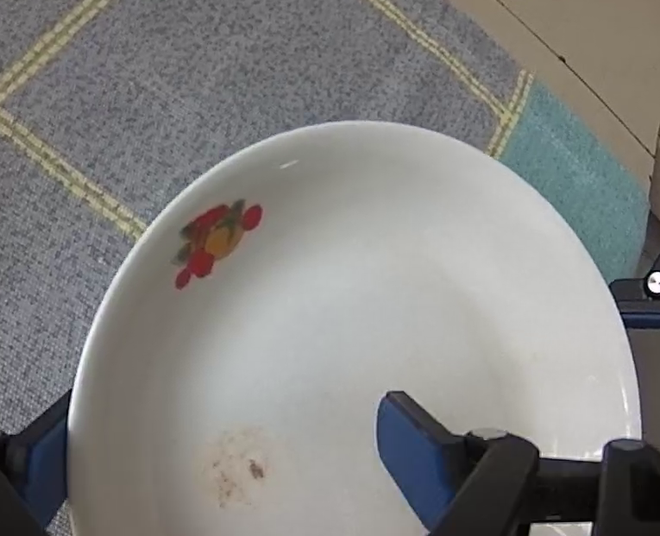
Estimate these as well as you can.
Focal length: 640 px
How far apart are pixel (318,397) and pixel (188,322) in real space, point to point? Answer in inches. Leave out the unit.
1.7

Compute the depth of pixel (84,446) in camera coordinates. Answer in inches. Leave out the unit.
4.8

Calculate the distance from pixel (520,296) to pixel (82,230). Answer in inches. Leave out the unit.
5.4

